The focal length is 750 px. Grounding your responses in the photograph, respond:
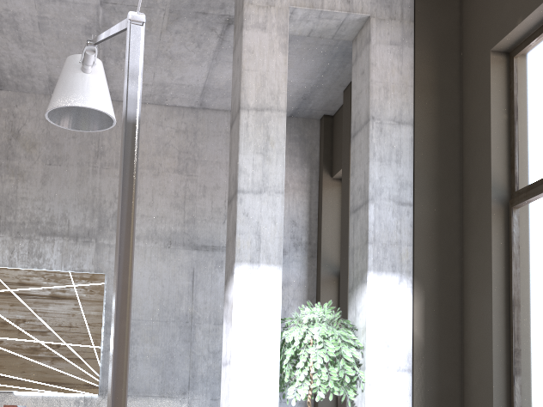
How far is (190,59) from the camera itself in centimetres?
880

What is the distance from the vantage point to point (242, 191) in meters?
6.41

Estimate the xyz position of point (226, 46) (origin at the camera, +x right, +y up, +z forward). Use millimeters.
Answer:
(-502, 1683, 8492)

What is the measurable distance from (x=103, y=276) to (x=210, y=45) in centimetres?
309

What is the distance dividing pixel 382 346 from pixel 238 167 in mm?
1942

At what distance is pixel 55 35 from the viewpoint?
27.1 ft

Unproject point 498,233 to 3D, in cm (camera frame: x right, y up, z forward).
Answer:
(182, -25, 626)

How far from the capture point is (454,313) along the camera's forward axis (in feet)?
21.5

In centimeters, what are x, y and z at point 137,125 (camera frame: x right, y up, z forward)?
(-50, 29, 284)

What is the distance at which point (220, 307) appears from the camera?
9.55m

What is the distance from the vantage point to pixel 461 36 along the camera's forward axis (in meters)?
7.22

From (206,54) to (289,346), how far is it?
148 inches

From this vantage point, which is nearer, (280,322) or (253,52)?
(280,322)

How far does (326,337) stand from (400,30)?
2.87 meters

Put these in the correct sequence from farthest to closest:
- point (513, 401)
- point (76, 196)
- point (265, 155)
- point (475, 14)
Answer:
point (76, 196)
point (475, 14)
point (265, 155)
point (513, 401)

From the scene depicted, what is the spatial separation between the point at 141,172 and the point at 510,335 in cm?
537

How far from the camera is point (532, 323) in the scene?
588cm

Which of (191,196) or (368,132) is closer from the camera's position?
(368,132)

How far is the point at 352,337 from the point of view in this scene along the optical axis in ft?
20.9

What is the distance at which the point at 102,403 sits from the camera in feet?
29.3

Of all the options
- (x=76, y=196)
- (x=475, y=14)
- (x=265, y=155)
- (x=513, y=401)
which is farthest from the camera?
(x=76, y=196)

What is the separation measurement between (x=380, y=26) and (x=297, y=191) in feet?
11.3
